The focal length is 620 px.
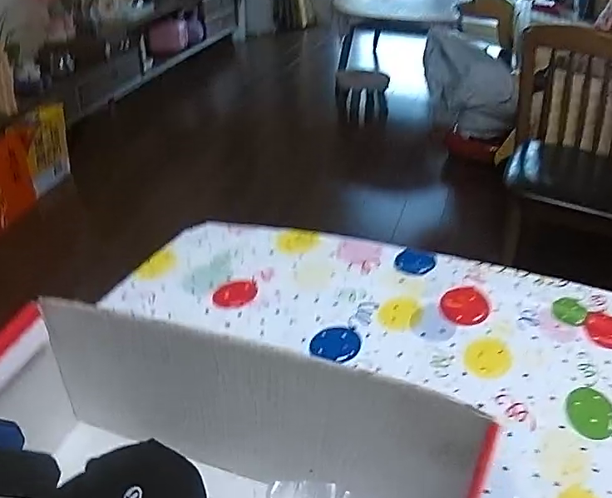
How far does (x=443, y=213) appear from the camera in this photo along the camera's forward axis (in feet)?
7.067

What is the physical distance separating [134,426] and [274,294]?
185 millimetres

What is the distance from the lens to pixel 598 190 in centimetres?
140.9

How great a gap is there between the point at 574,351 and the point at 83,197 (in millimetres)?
2185

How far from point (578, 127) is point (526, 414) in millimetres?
1436

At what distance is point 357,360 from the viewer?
1.495ft

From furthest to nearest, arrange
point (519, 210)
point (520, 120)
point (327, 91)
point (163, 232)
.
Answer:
point (327, 91) > point (163, 232) > point (520, 120) > point (519, 210)

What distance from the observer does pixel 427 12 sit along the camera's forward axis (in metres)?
3.027

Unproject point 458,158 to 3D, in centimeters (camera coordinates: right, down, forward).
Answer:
(63.5, -39.4, 254.3)

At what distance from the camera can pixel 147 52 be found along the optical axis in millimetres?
3390

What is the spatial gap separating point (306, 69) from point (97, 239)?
2.066 meters

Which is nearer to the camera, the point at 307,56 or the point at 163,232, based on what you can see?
the point at 163,232

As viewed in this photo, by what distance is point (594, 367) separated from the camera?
0.443m

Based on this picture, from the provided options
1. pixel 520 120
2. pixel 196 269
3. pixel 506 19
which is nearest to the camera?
pixel 196 269

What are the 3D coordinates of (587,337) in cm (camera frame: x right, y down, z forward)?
(23.4, 6.3, 47.4)

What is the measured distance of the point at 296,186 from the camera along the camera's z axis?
2.335 metres

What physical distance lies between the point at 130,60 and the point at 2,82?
3.148 ft

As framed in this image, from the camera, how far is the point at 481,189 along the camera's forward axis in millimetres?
2317

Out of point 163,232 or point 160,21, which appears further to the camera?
point 160,21

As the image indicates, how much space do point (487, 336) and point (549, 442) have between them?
0.112m

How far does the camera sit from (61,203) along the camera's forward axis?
7.562ft

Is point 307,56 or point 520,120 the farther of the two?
point 307,56

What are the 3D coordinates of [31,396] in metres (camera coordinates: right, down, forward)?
(-0.172, 0.087, 0.353)
